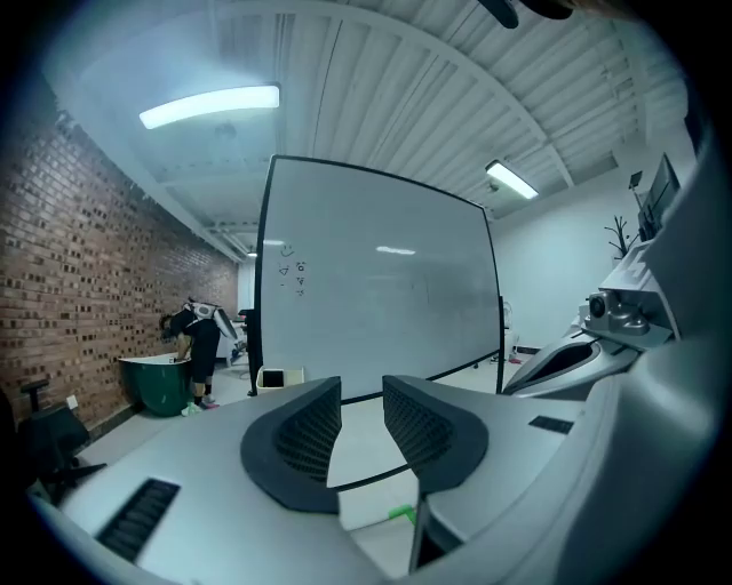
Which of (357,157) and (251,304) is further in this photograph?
(251,304)

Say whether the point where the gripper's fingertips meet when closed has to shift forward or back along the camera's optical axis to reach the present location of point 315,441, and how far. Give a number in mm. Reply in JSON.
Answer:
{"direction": "back", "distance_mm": 32}

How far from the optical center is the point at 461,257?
0.790m

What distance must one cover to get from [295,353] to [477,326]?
84.2 cm

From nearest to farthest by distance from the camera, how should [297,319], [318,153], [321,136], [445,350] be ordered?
[297,319] → [445,350] → [321,136] → [318,153]

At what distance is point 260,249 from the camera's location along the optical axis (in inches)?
18.62

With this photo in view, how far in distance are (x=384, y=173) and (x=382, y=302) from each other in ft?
1.878

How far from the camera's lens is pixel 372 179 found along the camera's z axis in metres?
0.648

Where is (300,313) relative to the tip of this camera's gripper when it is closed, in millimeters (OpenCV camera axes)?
(-203, 12, 388)

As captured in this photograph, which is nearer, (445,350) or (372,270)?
(372,270)

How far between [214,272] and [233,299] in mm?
1056

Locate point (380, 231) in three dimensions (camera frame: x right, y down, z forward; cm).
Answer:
(5.7, -23.0, 63.1)

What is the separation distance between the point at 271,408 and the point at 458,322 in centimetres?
82.1

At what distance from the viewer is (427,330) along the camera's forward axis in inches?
25.98

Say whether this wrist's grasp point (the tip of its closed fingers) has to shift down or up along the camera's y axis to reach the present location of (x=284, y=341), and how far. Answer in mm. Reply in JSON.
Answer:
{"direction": "down", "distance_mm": 92}

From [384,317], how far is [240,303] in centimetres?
449.1

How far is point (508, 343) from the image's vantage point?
2675 millimetres

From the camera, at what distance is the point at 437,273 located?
71.3 cm

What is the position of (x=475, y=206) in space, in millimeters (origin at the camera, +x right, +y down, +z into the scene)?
(695, -544, 918)

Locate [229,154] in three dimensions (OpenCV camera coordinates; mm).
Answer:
(-1699, -1723, 1471)

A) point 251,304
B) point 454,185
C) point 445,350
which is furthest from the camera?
point 251,304

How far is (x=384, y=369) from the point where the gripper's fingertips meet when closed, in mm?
518

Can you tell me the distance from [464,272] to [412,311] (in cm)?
38.9

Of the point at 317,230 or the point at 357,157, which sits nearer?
the point at 317,230

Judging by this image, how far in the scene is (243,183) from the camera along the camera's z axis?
199.8 centimetres

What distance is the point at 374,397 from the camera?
1.791 feet

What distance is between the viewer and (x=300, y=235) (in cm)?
52.2
